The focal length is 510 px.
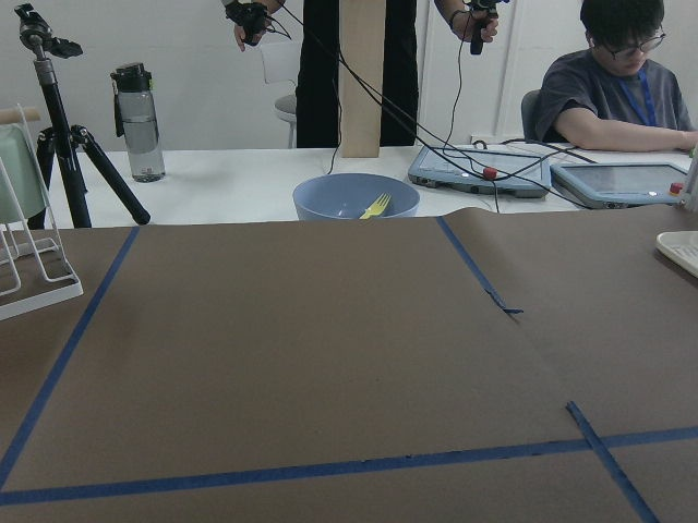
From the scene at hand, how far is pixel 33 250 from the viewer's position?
521mm

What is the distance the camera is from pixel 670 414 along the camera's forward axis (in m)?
0.384

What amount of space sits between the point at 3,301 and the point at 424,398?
1.324 ft

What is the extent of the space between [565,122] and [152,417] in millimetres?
1346

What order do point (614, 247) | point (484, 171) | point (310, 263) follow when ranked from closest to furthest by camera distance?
point (310, 263) < point (614, 247) < point (484, 171)

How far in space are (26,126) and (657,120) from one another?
5.085ft

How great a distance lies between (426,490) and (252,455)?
0.117 meters

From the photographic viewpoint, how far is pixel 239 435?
1.176ft

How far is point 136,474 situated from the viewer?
32.8 cm

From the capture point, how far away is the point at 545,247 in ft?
2.042

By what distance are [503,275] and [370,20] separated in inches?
31.02

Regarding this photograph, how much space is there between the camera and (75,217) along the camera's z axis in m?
0.729

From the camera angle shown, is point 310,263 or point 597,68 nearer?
point 310,263

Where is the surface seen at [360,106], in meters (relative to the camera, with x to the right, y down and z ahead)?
(0.025, -0.372, 1.189)

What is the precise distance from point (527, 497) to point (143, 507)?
238mm

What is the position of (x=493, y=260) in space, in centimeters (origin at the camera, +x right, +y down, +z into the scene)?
(16.7, -0.4, 58.9)

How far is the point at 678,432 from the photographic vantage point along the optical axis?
1.212 feet

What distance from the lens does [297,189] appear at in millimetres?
782

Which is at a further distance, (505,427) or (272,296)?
(272,296)

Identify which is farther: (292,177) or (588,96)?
(588,96)

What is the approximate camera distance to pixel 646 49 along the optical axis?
138.2 cm

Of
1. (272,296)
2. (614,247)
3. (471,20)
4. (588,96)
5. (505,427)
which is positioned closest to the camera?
(505,427)

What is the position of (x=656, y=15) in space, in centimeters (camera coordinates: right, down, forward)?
(80.6, -65.5, 132.5)
